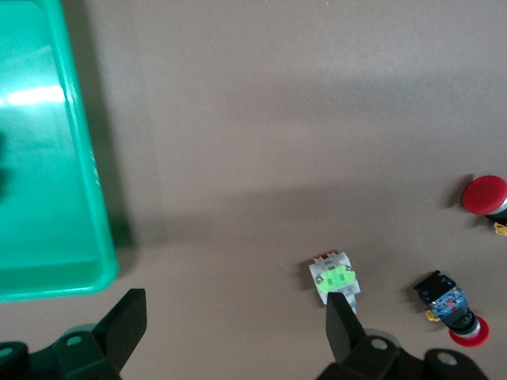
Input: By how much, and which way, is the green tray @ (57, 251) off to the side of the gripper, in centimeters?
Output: 17.2 centimeters to the left
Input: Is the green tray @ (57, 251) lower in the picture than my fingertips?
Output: no
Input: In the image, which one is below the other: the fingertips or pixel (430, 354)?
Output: pixel (430, 354)
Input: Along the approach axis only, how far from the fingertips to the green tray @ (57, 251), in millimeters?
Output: 116 millimeters
